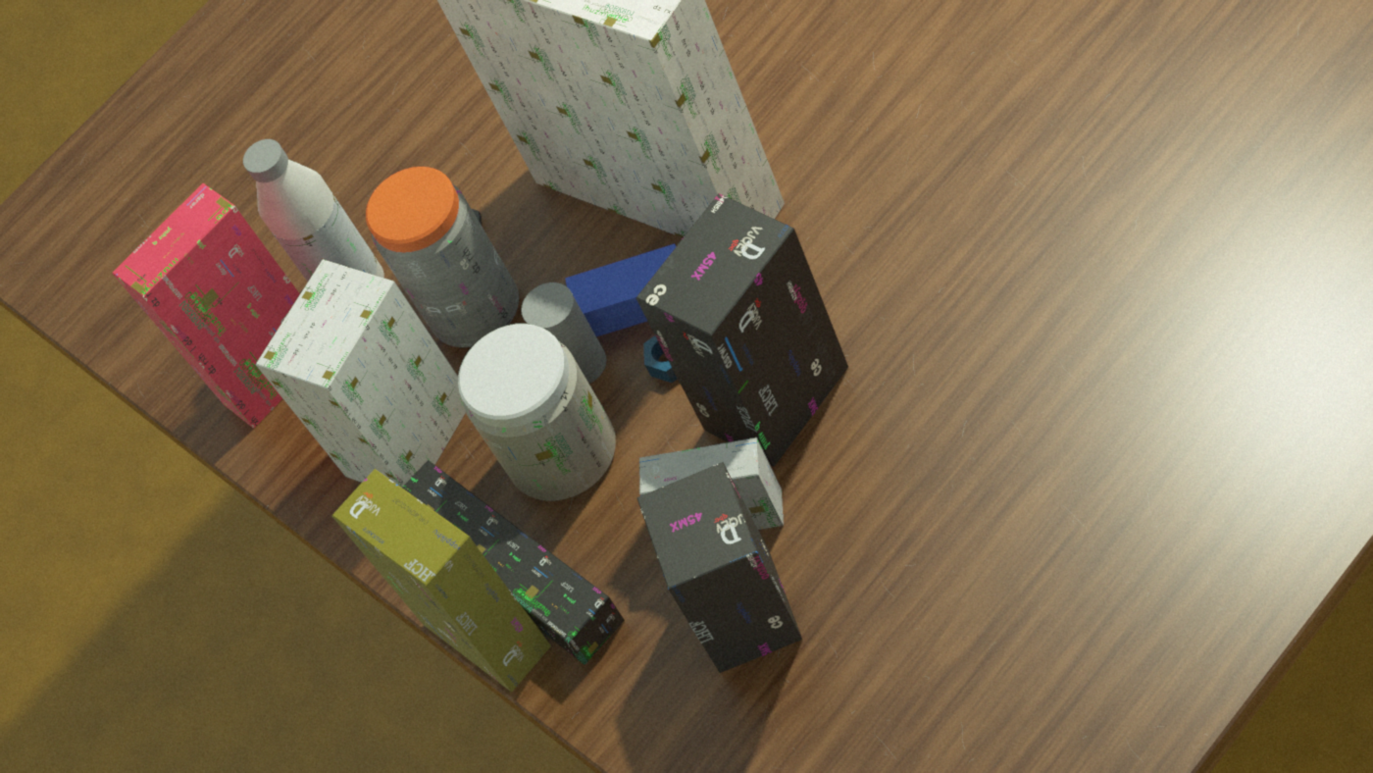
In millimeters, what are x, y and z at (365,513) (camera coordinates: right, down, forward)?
(-208, 82, 1453)

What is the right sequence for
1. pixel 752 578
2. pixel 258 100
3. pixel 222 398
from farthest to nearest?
pixel 258 100 → pixel 222 398 → pixel 752 578

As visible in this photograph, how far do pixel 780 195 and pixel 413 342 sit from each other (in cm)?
30.5

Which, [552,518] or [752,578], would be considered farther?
[552,518]

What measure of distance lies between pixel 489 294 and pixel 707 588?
14.12 inches

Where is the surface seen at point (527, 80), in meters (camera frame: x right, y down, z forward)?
(-0.116, -0.222, 1.631)

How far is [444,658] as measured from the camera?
8.571ft

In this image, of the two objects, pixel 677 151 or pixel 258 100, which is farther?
pixel 258 100

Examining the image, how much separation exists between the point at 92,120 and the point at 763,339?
75.8 centimetres

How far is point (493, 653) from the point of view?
1508 millimetres

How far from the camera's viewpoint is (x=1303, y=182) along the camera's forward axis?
1.592 metres

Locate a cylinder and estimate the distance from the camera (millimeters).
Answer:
[566, 326], 1608 millimeters

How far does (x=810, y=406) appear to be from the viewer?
1591 mm

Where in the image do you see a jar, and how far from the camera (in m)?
(441, 256), 1.615 m

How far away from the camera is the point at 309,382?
5.015ft

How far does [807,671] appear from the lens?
1496mm

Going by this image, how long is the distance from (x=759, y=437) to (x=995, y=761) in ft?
0.916

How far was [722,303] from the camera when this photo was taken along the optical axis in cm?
145.3

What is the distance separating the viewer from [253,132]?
6.219ft
